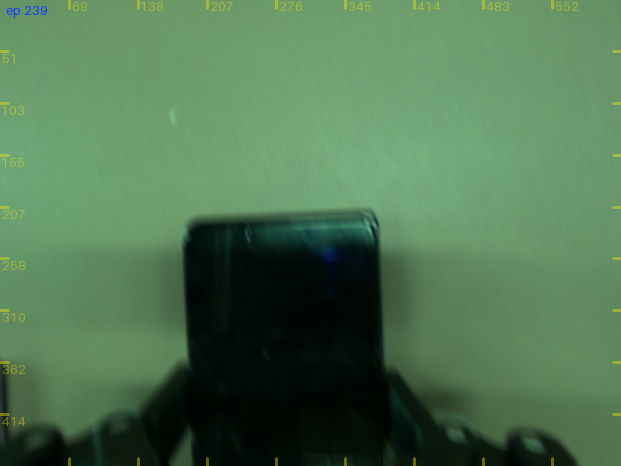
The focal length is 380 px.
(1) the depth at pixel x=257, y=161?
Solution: 14.1 cm
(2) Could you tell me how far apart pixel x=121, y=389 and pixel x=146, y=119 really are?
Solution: 10.6 cm
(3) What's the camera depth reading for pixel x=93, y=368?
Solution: 14.8 cm
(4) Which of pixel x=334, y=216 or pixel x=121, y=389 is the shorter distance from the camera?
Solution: pixel x=334, y=216
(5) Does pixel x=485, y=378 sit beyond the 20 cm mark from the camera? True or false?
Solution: false
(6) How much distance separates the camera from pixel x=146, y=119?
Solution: 14.2 cm
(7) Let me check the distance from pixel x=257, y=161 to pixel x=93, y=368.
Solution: 10.5 cm
